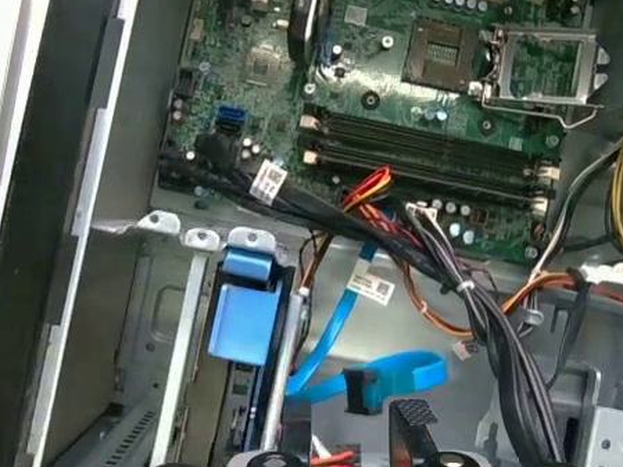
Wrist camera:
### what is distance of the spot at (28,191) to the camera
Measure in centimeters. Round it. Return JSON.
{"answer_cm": 18}

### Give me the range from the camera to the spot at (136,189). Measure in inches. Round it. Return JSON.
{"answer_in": 12}

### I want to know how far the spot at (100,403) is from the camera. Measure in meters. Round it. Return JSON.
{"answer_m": 0.32}

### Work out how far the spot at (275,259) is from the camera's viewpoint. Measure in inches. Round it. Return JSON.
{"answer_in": 8}

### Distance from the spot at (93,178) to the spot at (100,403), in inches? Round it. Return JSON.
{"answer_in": 7}

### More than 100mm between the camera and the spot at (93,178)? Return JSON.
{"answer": true}

